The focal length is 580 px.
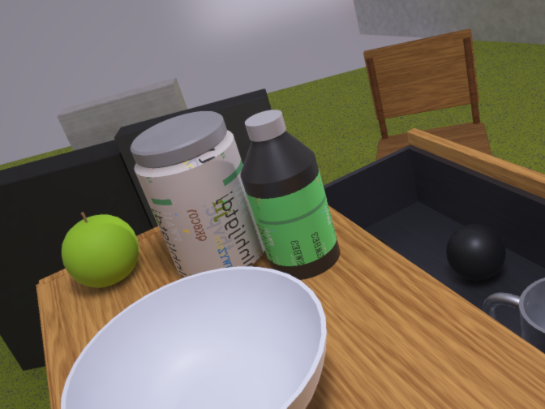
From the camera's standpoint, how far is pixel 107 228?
535mm

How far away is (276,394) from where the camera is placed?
1.232 feet

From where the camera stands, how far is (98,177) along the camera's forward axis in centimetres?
210.7

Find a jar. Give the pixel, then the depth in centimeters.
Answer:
(197, 192), 47.0 centimeters

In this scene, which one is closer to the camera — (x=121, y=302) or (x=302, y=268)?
(x=302, y=268)

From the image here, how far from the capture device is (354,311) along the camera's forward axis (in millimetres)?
433

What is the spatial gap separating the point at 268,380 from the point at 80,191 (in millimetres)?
1889

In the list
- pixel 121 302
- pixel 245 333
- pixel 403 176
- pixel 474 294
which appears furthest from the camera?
pixel 403 176

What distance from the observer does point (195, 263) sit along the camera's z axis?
19.83 inches

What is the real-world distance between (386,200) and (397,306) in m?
0.320

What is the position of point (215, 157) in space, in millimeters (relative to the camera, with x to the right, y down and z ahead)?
(-46, -38, 468)

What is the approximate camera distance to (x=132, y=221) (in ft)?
7.196

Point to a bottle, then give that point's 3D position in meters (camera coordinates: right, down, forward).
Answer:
(288, 199), at (0.012, -0.004, 0.449)

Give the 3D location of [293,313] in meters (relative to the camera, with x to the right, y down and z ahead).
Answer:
(0.014, 0.074, 0.396)

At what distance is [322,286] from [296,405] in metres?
0.173

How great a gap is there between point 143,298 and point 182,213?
3.38 inches

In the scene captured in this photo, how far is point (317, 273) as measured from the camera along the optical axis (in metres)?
0.484

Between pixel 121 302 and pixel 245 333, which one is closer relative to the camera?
pixel 245 333

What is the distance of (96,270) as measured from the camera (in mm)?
528
